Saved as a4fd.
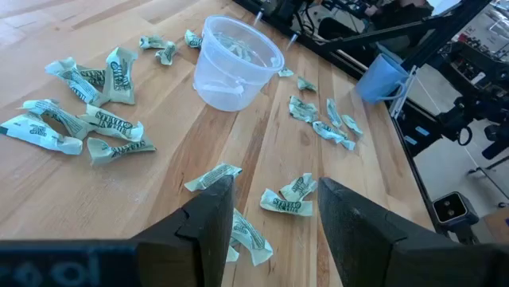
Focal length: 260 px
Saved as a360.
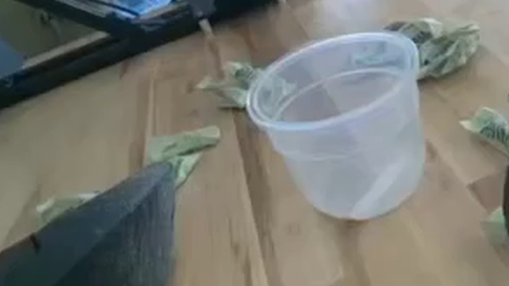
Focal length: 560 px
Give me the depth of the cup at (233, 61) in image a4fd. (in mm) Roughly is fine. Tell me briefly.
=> Around 277mm.
